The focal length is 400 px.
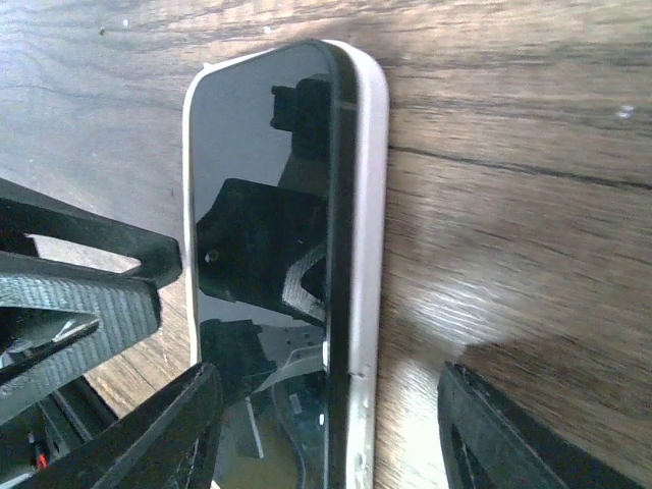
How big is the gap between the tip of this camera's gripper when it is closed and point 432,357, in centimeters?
2.7

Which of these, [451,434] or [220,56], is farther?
[220,56]

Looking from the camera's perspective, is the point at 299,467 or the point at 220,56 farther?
the point at 220,56

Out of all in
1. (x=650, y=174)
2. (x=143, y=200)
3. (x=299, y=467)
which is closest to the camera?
(x=650, y=174)

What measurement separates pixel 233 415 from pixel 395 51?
0.394 feet

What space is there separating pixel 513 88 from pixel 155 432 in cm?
9.2

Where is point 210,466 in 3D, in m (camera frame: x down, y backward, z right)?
(0.049, -0.086, -0.025)

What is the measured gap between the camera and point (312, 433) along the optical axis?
10.6 cm

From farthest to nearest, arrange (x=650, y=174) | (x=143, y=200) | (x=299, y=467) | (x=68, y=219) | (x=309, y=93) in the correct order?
(x=143, y=200) > (x=68, y=219) > (x=299, y=467) > (x=309, y=93) > (x=650, y=174)

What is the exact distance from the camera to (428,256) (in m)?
0.097

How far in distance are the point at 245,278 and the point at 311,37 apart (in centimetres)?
7.2

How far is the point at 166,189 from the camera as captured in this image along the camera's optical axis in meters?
0.172

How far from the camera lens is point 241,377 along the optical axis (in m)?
0.125

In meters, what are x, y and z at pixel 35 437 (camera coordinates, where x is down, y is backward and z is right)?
(0.152, -0.310, -0.228)

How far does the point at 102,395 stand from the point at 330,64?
0.258 meters

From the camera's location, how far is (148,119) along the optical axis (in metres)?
0.176

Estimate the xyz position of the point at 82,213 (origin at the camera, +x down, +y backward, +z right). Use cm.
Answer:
(-1.1, -14.0, -8.6)

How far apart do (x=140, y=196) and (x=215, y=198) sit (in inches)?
3.33

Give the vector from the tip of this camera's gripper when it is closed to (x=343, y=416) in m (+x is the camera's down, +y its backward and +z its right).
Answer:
(0.009, -0.004, 0.003)

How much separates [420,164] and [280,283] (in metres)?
0.047

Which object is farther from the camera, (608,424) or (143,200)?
(143,200)

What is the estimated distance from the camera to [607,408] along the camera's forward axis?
0.077 metres

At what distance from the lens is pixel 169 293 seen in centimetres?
18.1

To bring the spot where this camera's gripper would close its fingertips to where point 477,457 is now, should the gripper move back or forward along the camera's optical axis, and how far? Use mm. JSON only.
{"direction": "back", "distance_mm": 22}

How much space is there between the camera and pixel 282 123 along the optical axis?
0.099m

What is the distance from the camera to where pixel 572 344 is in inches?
3.13

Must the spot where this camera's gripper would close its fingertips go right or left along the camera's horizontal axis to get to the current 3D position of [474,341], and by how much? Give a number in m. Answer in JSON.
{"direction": "right", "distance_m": 0.034}
